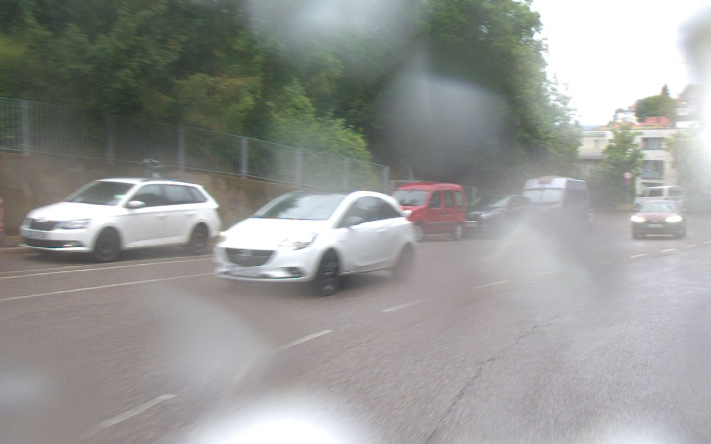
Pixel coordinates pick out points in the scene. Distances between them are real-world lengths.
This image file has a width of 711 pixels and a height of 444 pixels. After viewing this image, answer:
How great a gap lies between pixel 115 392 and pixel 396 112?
104ft

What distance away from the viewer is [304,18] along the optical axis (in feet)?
78.6

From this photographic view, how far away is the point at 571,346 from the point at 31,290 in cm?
677

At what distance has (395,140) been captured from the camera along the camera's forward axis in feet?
138

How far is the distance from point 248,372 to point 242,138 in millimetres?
19075

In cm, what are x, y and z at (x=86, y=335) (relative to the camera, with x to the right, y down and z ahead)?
(-260, 104, 775)

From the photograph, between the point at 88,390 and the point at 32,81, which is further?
the point at 32,81

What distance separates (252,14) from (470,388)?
16524 mm

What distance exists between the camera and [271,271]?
1136 cm

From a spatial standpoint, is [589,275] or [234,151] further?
[234,151]

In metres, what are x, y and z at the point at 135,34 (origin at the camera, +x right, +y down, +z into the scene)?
(-5.06, -4.14, 18.31)

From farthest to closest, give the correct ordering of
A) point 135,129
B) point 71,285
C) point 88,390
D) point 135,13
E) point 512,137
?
point 512,137 > point 135,129 > point 135,13 > point 71,285 > point 88,390

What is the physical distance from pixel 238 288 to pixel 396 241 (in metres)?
2.88

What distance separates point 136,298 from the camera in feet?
33.3

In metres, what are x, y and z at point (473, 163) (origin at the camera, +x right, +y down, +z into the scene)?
(5.30, -2.52, 35.36)

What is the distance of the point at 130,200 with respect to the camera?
14.7 m

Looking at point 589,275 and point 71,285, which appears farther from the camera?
point 589,275

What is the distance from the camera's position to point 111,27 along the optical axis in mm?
19717

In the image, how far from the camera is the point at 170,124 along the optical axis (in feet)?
70.9

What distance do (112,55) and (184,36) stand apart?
1.92 meters

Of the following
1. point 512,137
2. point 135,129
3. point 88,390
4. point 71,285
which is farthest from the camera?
point 512,137

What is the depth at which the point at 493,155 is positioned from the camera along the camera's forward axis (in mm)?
36915

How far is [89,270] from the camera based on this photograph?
1320 centimetres
